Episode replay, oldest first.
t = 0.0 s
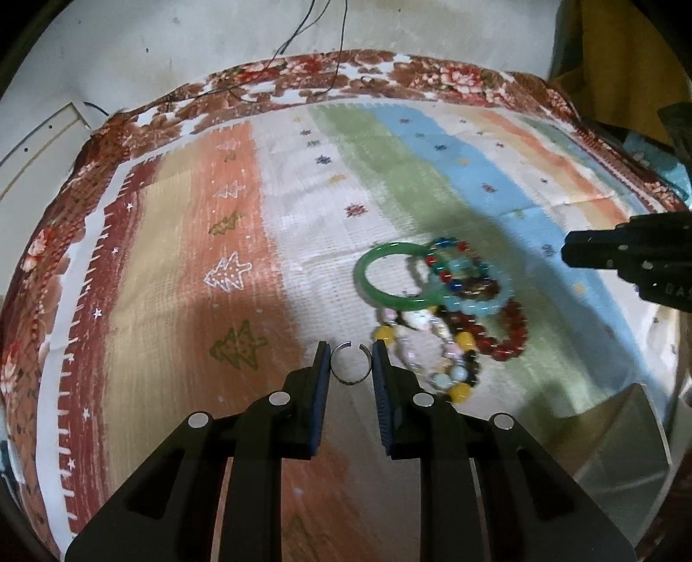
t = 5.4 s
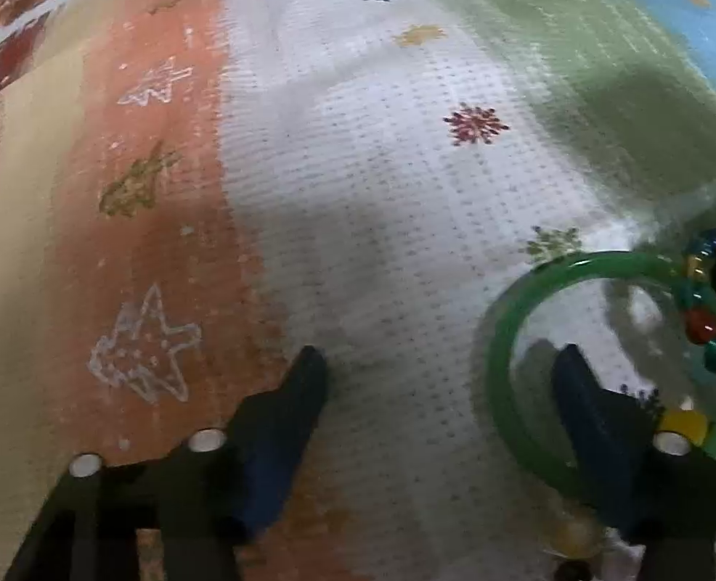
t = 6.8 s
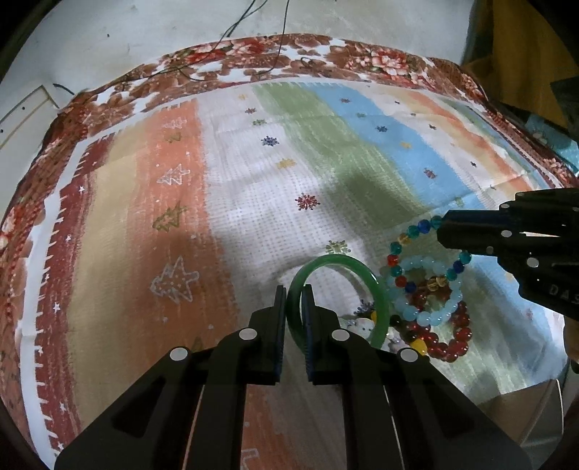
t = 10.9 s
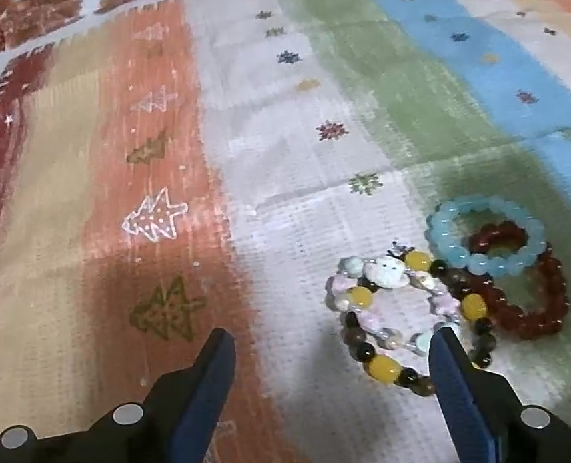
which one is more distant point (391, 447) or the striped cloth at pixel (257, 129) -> The striped cloth at pixel (257, 129).
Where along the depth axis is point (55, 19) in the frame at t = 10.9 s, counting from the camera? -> 50.5cm.
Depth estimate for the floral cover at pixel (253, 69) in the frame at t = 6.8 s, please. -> 47.0cm.
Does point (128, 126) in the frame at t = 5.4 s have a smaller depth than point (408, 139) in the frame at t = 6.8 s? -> Yep.
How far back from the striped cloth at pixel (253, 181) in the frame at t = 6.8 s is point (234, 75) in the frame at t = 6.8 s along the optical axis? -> 21.8cm.
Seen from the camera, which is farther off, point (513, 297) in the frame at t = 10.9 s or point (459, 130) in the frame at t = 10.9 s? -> Point (459, 130) in the frame at t = 10.9 s.
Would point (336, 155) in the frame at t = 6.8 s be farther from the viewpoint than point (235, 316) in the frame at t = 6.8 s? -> Yep.
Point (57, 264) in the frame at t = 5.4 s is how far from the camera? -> 15.1cm.
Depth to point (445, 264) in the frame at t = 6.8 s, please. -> 17.7cm.
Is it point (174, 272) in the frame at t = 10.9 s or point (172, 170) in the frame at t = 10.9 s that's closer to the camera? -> Point (174, 272) in the frame at t = 10.9 s.
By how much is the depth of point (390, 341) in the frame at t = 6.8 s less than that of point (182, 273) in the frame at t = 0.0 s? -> 7.3cm.
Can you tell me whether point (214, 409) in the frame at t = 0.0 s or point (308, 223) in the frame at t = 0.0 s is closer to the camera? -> Point (214, 409) in the frame at t = 0.0 s.
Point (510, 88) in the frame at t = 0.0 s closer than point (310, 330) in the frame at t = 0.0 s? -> Nope.
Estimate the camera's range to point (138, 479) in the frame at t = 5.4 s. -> 7.8cm.
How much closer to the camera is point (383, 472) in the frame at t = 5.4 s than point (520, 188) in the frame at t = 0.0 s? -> 19.8cm.
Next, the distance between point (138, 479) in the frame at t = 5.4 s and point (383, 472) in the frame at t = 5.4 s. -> 5.9cm.
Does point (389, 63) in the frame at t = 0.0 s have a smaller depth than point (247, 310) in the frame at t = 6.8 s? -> Nope.
